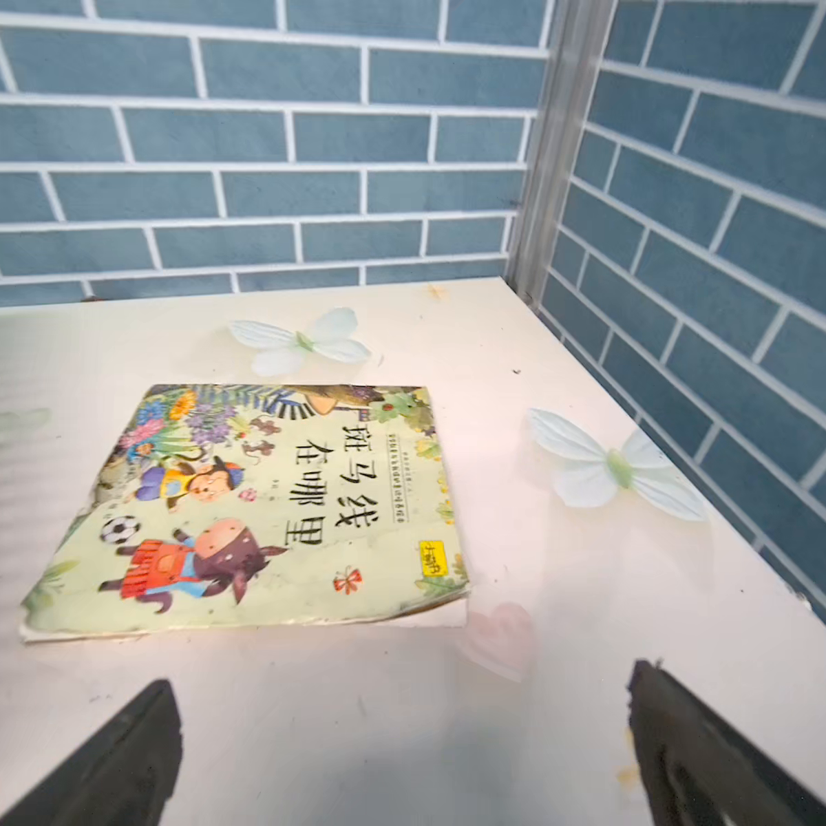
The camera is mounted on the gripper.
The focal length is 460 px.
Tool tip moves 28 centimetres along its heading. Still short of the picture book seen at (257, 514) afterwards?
no
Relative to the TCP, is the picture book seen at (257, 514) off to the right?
no
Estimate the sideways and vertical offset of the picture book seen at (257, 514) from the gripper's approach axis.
left 7.2 centimetres, then down 5.5 centimetres
